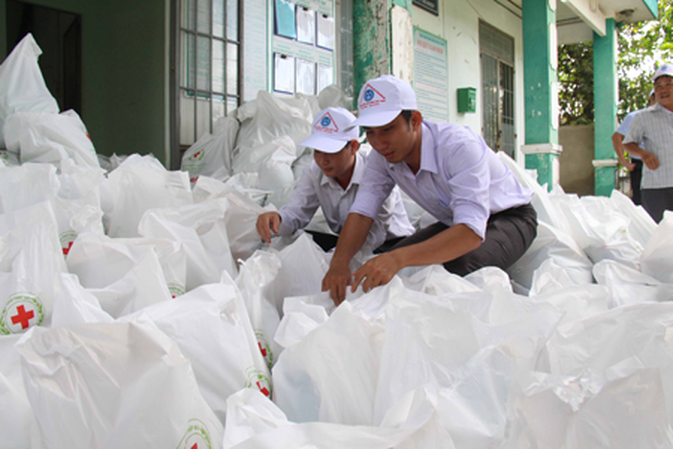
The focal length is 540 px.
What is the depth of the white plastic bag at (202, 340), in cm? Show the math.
Opposite edges: (153, 304), (224, 421)
Actual span ≈ 26.7 cm
Span in the image = sqrt((224 - 153)^2 + (421 - 304)^2) = 137 px
Depth = focal length * actual span / span in the image = 540 * 26.7 / 137 = 105.2 cm
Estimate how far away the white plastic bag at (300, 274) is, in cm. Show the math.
Opposite edges: (267, 297), (324, 252)
Actual span ≈ 23.9 cm
Span in the image = sqrt((324 - 267)^2 + (297 - 252)^2) = 73 px
Depth = focal length * actual span / span in the image = 540 * 23.9 / 73 = 176.8 cm
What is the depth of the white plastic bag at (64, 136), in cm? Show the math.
Opposite edges: (19, 145), (93, 145)
Actual span ≈ 34.7 cm
Span in the image = 93 - 19 = 74 px
Depth = focal length * actual span / span in the image = 540 * 34.7 / 74 = 253.2 cm
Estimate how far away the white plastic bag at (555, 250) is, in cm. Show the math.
Opposite edges: (507, 269), (591, 269)
Actual span ≈ 33.0 cm
Span in the image = 591 - 507 = 84 px
Depth = focal length * actual span / span in the image = 540 * 33.0 / 84 = 212.1 cm
